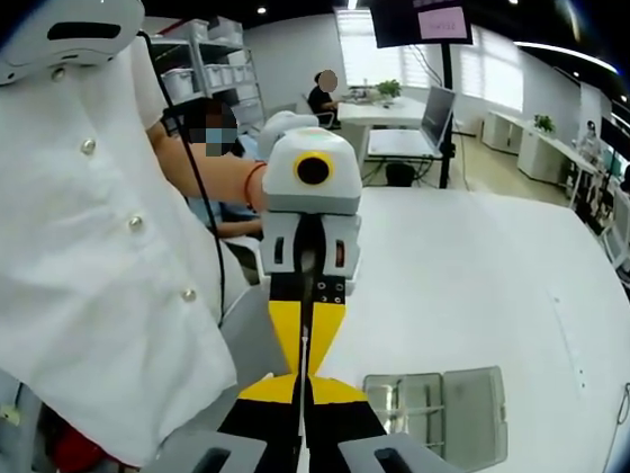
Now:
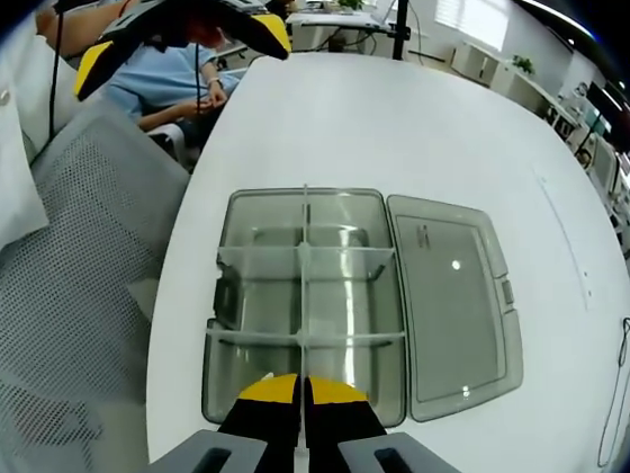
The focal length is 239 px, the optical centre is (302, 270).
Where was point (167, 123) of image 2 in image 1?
[248, 235]
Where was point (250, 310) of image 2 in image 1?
hidden
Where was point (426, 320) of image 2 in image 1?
[456, 433]
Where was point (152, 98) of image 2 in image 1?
[232, 207]
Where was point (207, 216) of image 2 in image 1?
[337, 374]
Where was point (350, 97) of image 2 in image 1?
[419, 260]
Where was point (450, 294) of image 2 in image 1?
[470, 419]
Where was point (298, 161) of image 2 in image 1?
[391, 335]
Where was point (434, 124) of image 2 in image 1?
[477, 280]
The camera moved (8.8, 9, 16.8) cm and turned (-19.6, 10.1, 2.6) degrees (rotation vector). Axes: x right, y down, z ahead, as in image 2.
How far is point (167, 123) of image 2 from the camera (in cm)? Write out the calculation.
In image 1: (248, 235)
Lens distortion: too large to triangulate
Depth ≈ 62.0 cm
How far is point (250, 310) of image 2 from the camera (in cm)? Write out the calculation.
In image 1: hidden, so can't triangulate
Depth ≈ 17.9 cm
